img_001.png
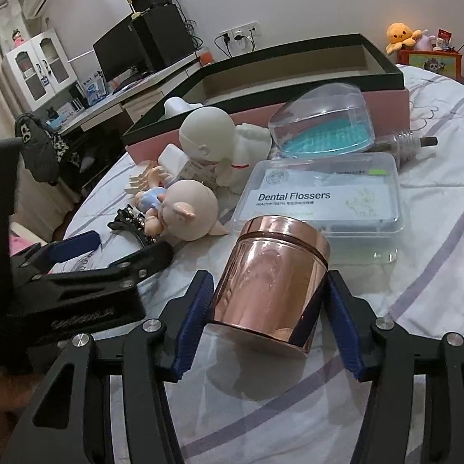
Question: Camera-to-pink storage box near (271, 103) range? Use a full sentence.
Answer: The camera sees the pink storage box near (271, 103) at a depth of 187 millimeters.

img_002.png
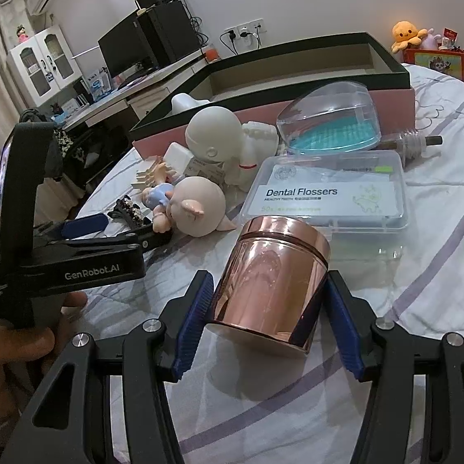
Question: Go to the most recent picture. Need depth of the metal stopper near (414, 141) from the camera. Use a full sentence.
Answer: The range from the camera to the metal stopper near (414, 141) is 153 millimeters.

